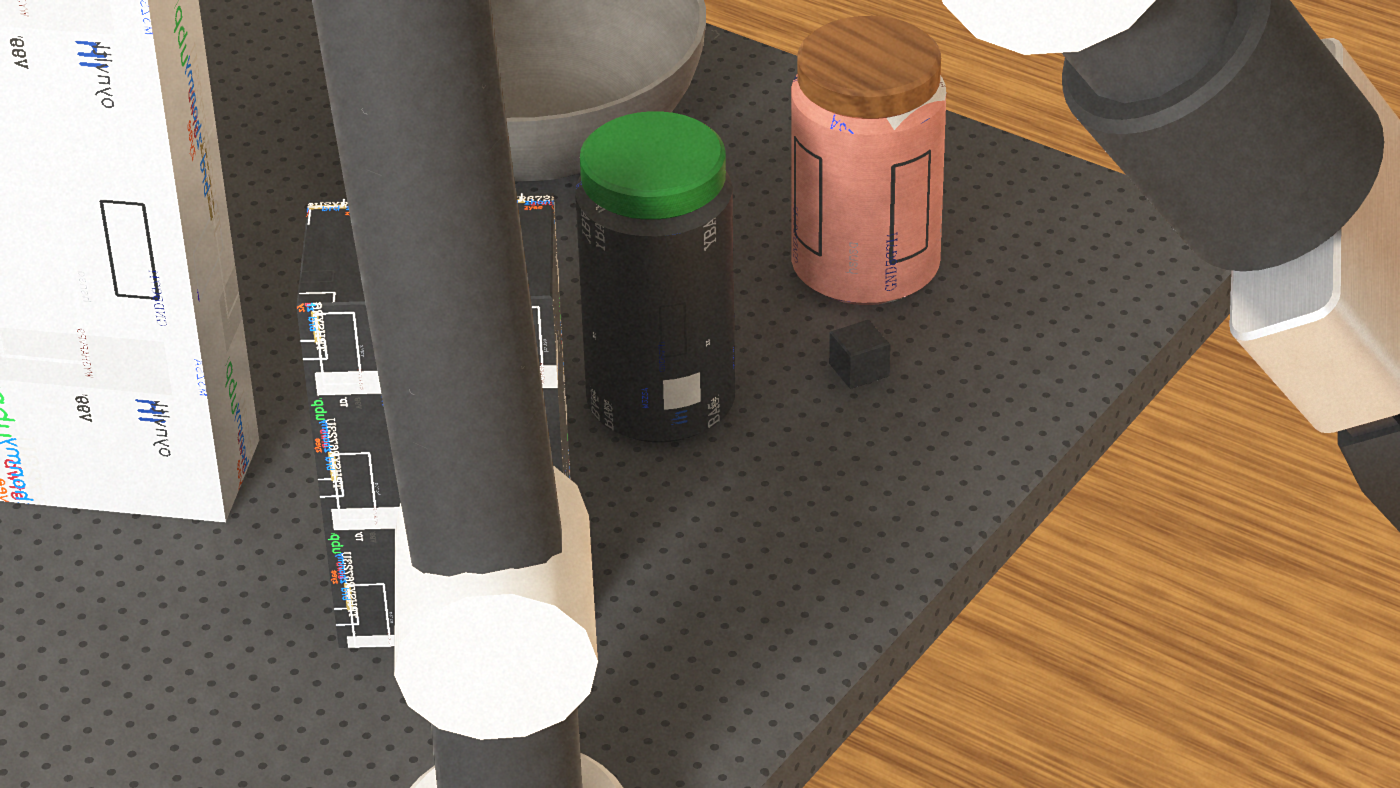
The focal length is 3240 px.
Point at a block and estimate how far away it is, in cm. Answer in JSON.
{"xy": [859, 354], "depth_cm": 141.8}
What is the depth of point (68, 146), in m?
1.253
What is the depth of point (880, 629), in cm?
131.1
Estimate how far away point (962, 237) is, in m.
1.514
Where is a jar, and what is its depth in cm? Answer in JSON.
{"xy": [867, 160], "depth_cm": 141.7}
